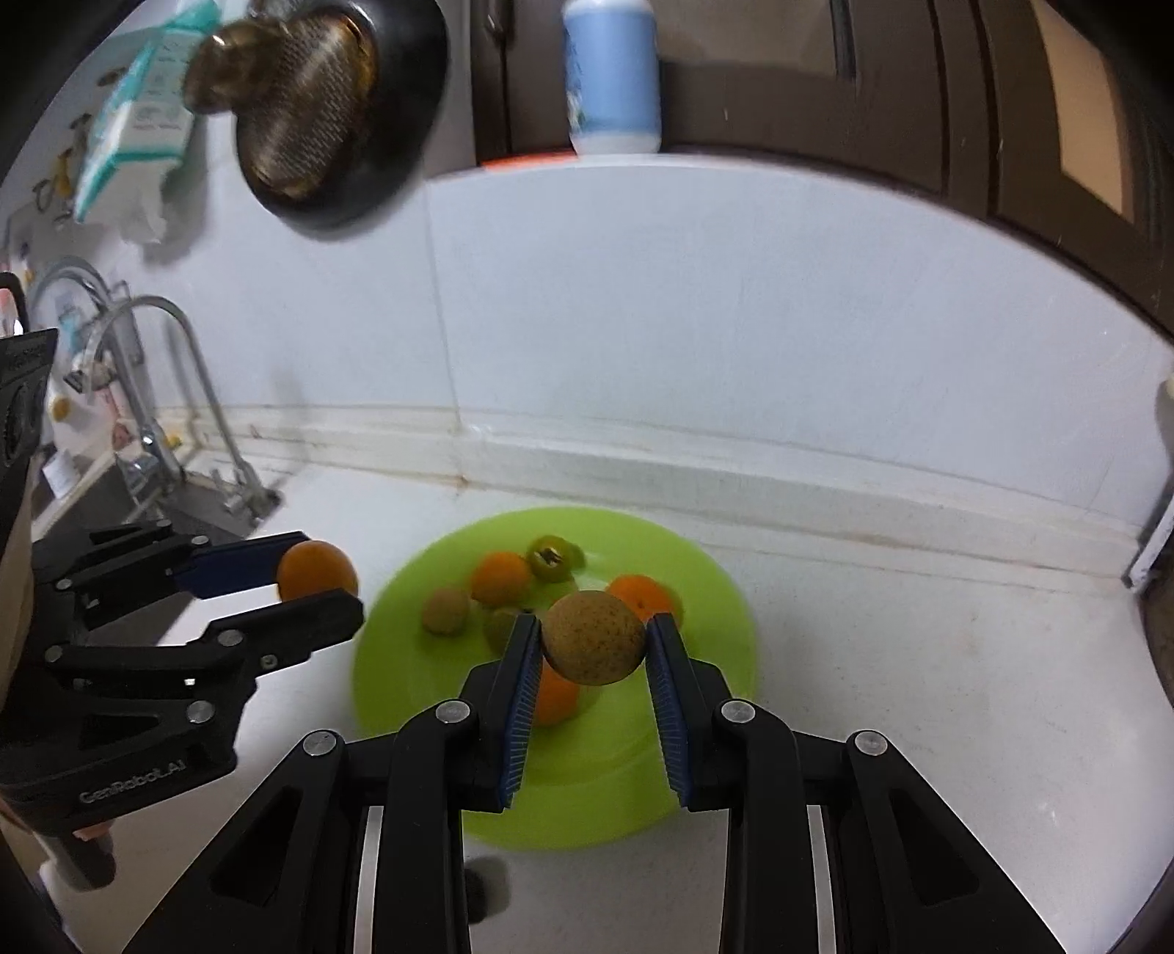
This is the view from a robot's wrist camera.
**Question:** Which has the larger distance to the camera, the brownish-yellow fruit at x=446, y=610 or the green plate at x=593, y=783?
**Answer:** The brownish-yellow fruit.

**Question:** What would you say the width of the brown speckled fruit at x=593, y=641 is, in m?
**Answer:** Close to 0.025 m.

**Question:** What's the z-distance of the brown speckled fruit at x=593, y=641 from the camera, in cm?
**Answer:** I'd estimate 10.4 cm.

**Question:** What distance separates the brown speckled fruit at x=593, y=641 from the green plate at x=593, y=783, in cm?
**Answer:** It comes to 11.5 cm.

